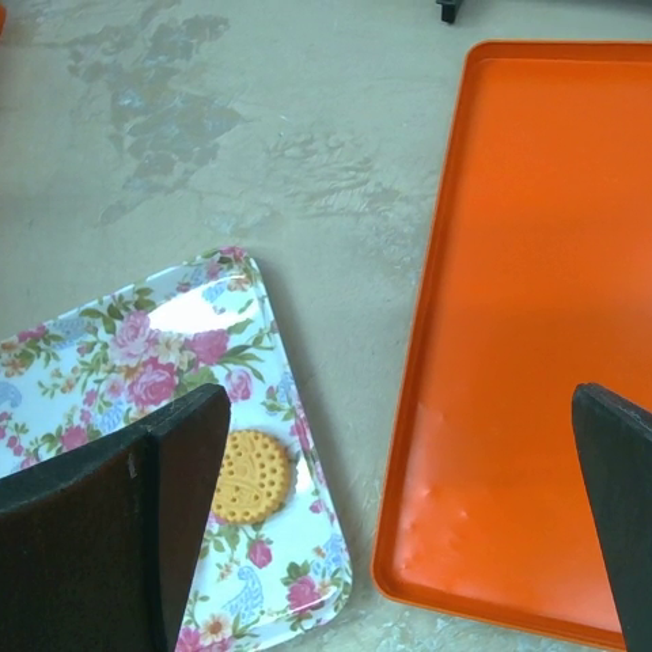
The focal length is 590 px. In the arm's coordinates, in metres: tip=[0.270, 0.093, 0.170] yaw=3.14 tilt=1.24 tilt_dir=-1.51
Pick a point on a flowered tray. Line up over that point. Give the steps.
Flowered tray: pixel (52, 387)
Where the gripper would land: (463, 470)
Offset right in the picture ≈ -0.242 m
Offset up in the picture ≈ 0.054 m
Picture right, in the arm's axes = (cos(yaw), sin(yaw)) = (cos(3.14), sin(3.14)) = (-1.000, 0.002)
Picture up, in the arm's axes = (-sin(yaw), cos(yaw)) = (-0.002, -1.000)
Move = offset right * picture right + offset up * picture up = -0.242 * (-1.000, 0.002) + 0.054 * (-0.002, -1.000) = (0.242, -0.054) m
Target = tip + move = (0.270, 0.093) + (0.242, -0.054) = (0.512, 0.039) m
Length of the move = sqrt(0.242^2 + (-0.054)^2) = 0.248 m
Lined up to begin with (within 0.02 m)? 0.248 >= 0.02, so no
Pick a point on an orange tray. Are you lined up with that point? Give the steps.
Orange tray: pixel (632, 258)
Where the gripper would land: (463, 470)
Offset right in the picture ≈ 0.095 m
Offset up in the picture ≈ 0.108 m
Picture right, in the arm's axes = (cos(yaw), sin(yaw)) = (cos(3.14), sin(3.14)) = (-1.000, 0.002)
Picture up, in the arm's axes = (-sin(yaw), cos(yaw)) = (-0.002, -1.000)
Move = offset right * picture right + offset up * picture up = 0.095 * (-1.000, 0.002) + 0.108 * (-0.002, -1.000) = (-0.095, -0.108) m
Target = tip + move = (0.270, 0.093) + (-0.095, -0.108) = (0.175, -0.015) m
Length of the move = sqrt((-0.095)^2 + (-0.108)^2) = 0.144 m
Lined up (within 0.02 m)? 0.144 >= 0.02, so no
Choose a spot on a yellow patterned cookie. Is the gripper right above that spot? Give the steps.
Yellow patterned cookie: pixel (251, 489)
Where the gripper would land: (463, 470)
Offset right in the picture ≈ -0.106 m
Offset up in the picture ≈ -0.008 m
Picture right, in the arm's axes = (cos(yaw), sin(yaw)) = (cos(3.14), sin(3.14)) = (-1.000, 0.002)
Picture up, in the arm's axes = (-sin(yaw), cos(yaw)) = (-0.002, -1.000)
Move = offset right * picture right + offset up * picture up = -0.106 * (-1.000, 0.002) + (-0.008) * (-0.002, -1.000) = (0.106, 0.008) m
Target = tip + move = (0.270, 0.093) + (0.106, 0.008) = (0.376, 0.101) m
Length of the move = sqrt(0.106^2 + 0.008^2) = 0.106 m
Lined up (within 0.02 m)? 0.106 >= 0.02, so no
